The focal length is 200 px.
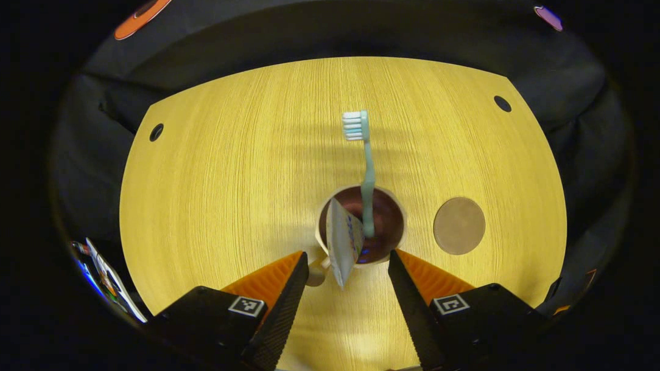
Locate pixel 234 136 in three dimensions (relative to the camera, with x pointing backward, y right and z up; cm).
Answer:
(-37.1, -20.7, 11.6)

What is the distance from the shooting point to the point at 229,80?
1.398 ft

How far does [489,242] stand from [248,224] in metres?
0.46

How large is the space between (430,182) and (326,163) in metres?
0.19

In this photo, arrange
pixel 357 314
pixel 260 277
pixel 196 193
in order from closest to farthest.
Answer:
1. pixel 260 277
2. pixel 357 314
3. pixel 196 193

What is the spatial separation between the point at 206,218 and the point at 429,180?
43.4 cm

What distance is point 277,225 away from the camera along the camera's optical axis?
31.7 centimetres

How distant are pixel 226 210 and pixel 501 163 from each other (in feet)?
1.93

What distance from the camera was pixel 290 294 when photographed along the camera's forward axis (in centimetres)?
10.2

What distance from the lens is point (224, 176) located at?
1.142ft

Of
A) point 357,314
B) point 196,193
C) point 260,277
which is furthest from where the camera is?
point 196,193

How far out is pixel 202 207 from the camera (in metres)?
0.33

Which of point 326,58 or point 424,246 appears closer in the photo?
point 424,246

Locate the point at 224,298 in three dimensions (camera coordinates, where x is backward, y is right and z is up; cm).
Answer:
(-7.2, -5.5, -6.5)

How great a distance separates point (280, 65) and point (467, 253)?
66.1cm

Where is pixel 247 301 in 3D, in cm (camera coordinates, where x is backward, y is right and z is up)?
(-7.4, -4.2, -6.5)

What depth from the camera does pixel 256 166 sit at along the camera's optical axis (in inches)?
13.73

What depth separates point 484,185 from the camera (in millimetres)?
303

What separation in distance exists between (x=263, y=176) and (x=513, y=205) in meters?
0.53

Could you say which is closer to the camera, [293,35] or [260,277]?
[260,277]

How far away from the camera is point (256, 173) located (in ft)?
1.13

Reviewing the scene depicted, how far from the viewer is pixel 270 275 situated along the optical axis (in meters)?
0.11

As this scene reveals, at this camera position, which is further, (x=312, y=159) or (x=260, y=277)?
(x=312, y=159)
